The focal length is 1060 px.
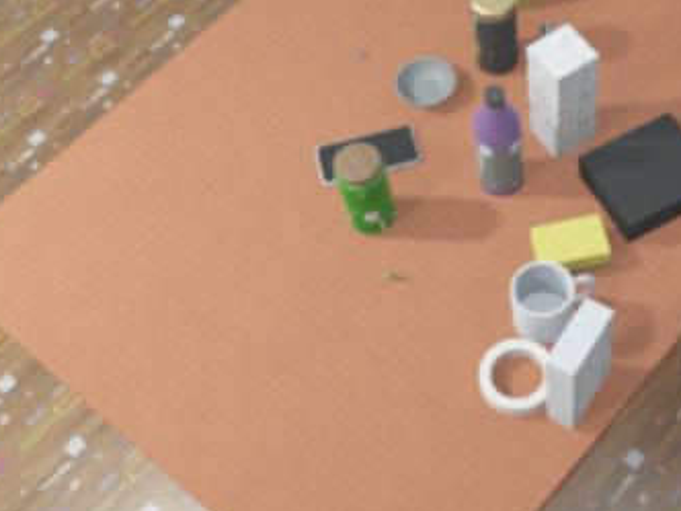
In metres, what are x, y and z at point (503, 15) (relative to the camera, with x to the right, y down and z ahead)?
(0.243, -0.357, 1.592)

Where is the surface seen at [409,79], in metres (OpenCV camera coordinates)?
(0.111, -0.280, 1.719)

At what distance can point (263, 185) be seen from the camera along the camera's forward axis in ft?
5.495

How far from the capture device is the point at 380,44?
1.780 m

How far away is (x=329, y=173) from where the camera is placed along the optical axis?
65.15 inches

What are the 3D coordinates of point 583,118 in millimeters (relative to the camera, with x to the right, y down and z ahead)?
(357, -203, 1549)

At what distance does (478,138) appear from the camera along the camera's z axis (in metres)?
1.488

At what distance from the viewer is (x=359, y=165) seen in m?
1.488

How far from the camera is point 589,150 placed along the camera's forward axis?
5.056ft

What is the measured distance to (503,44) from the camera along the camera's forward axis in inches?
64.50

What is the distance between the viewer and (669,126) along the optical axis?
5.044 ft

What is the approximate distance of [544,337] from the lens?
1.432 metres
